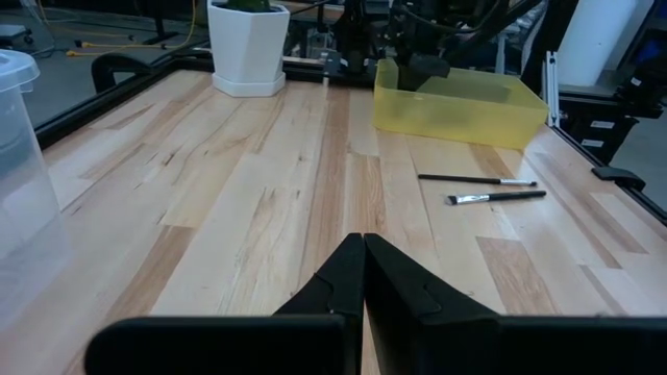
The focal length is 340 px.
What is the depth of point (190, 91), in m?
0.596
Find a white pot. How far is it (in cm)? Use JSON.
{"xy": [248, 34], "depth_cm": 53.1}
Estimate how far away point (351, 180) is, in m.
0.401
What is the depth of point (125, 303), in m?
0.241
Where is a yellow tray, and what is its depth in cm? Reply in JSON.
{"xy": [475, 107], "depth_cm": 48.1}
